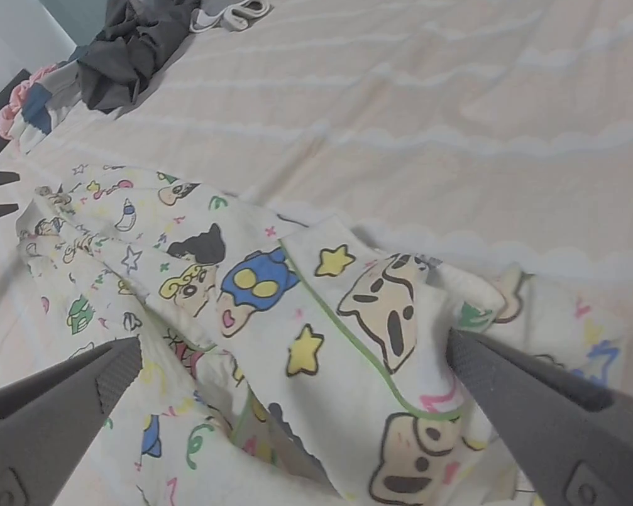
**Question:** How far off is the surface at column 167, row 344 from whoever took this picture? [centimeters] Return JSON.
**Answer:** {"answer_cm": 19}

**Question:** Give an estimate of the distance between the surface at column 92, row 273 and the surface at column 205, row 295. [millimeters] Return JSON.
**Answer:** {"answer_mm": 140}

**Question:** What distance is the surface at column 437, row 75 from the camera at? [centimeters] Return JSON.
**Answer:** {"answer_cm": 24}

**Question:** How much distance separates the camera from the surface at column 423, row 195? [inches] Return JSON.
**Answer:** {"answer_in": 8}

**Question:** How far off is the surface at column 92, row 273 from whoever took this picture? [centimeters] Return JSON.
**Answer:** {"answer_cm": 25}

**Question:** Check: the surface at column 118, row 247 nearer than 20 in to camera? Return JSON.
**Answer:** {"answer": true}

